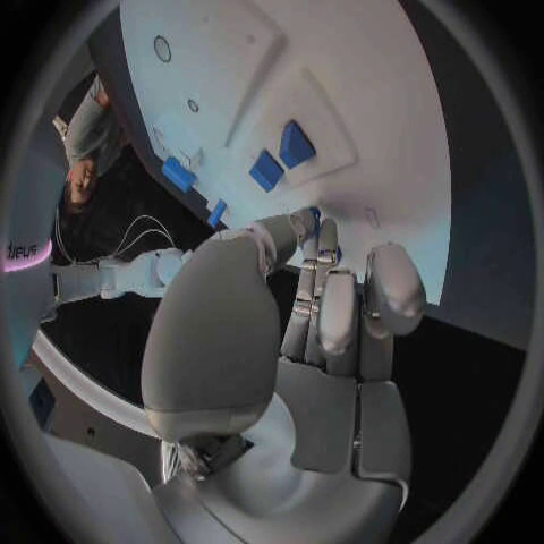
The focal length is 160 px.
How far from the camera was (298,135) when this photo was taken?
0.08 meters

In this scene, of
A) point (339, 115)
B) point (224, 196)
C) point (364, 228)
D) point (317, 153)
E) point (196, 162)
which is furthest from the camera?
point (224, 196)

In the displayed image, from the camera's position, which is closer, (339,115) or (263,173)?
(339,115)

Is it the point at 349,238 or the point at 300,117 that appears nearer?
the point at 300,117

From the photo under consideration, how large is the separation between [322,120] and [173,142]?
197 mm

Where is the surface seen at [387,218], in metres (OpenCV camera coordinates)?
(0.089, -0.033, 0.098)

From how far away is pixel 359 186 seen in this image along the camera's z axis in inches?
3.66

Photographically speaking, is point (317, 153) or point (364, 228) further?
point (364, 228)

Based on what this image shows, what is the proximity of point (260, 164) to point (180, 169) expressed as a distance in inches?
8.02

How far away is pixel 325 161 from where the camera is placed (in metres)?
0.09

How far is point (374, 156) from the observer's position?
0.07m

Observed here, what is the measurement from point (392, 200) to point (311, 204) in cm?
7.7

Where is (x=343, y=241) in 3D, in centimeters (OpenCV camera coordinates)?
(8.0, -2.7, 16.2)

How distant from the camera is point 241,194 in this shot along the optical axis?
20.1 cm

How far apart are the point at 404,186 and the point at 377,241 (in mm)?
61

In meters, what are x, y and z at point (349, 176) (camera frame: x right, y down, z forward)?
(0.053, -0.053, 0.092)

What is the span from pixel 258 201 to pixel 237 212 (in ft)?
0.28

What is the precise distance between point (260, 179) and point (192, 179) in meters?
0.20

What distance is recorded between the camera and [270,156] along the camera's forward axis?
0.11m

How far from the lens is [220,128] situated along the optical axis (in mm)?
107

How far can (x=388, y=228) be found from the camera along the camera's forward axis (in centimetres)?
10.4

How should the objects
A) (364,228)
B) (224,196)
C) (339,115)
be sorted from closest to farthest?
1. (339,115)
2. (364,228)
3. (224,196)

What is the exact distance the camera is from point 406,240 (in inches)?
3.90
